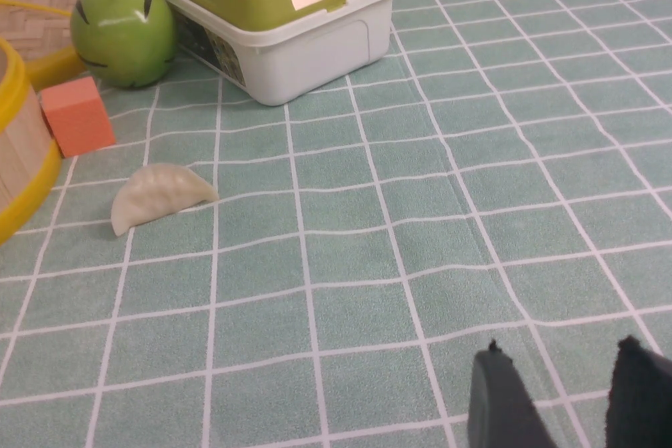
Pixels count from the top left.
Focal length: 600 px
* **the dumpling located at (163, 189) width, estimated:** 1.2 inches
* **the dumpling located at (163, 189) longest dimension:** 2.0 inches
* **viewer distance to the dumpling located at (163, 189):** 13.5 inches
